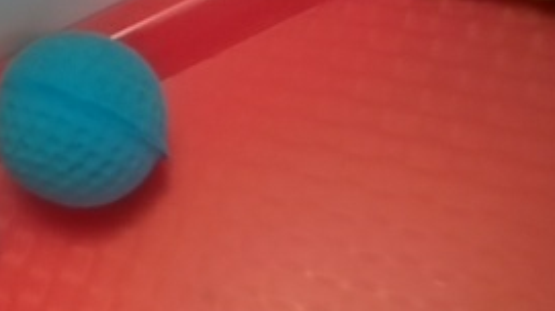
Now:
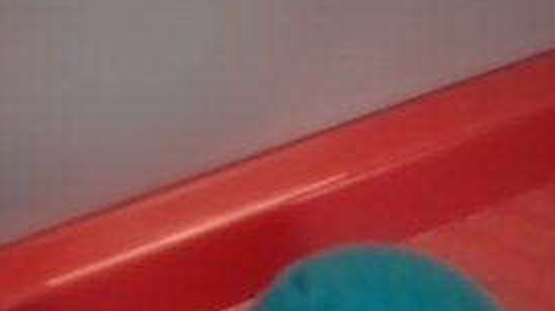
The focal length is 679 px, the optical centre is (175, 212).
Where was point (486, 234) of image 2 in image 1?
[225, 66]
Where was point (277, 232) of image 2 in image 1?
hidden
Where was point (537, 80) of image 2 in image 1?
out of view
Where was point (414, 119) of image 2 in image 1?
out of view
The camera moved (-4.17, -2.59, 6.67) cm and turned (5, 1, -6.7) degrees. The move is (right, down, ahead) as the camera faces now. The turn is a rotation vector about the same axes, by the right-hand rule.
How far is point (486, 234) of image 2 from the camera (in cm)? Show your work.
In image 1: (225, 66)
Lens distortion: small
Corrected for the turn = (225, 66) rotated by (-5, -1, 6.7) degrees = (225, 133)
Disparity in x = 225 - 486 = -261 px
Pixels from centre = 225 - 175 = 50 px
Depth = (focal length * move right - pixels from centre * move ahead) / disparity = (679 * (-4.17) - 50 * 6.67) / (-261) = (-2831.43 - 333.5) / (-261) = -3164.93 / (-261) = 12.1 cm
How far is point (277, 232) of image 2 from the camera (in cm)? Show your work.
In image 1: hidden, so can't triangulate
Estimated depth: about 11.2 cm
